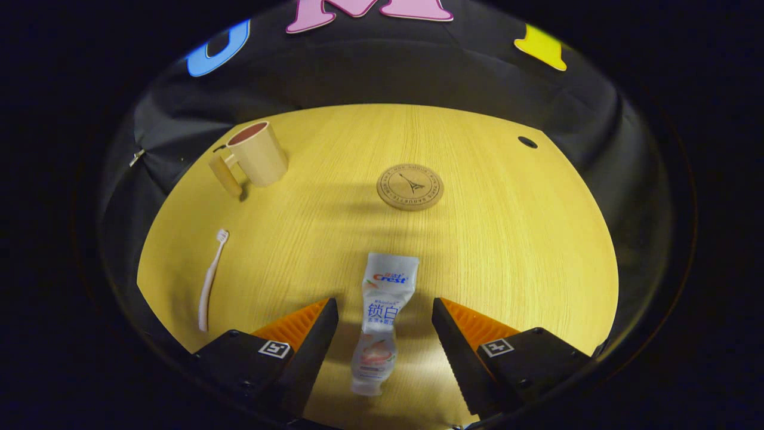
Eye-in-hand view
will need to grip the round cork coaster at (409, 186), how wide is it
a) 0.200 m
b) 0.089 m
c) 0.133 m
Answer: b
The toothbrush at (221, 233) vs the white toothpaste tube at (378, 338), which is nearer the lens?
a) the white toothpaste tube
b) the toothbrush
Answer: a
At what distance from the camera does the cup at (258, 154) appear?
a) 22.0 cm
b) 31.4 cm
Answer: a
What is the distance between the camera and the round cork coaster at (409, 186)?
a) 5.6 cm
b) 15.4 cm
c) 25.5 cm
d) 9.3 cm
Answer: c
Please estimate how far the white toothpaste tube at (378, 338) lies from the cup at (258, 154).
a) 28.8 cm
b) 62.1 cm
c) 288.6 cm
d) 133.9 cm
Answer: a
